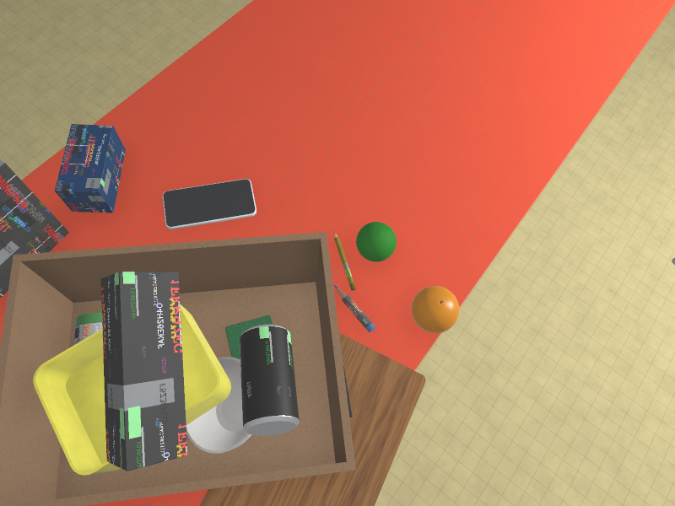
(1) Compare the point at column 239, row 440 with the point at column 166, row 374: which one is closer to the camera?
Solution: point at column 166, row 374
(2) Which is further into the scene, the can near column 267, row 381 or the ball near column 376, row 241?
Solution: ball
(3) depth check: the box near column 143, row 368 beyond the pen near column 344, row 262?
Solution: No.
(4) In the actual world, the pen near column 344, row 262 is how far from the point at column 166, row 374? (in cm) No need to be exact. Leave out the unit.
Solution: 37
(5) Of the two, the point at column 370, row 252 and the point at column 473, row 298, which is closest to the camera?
Solution: point at column 370, row 252
(6) closer to camera: the point at column 83, row 395 or the point at column 279, row 190?
Solution: point at column 83, row 395
(7) Need depth of the point at column 94, row 352 from the camera. (in cm) No need to be exact. Leave out the unit.
Solution: 67
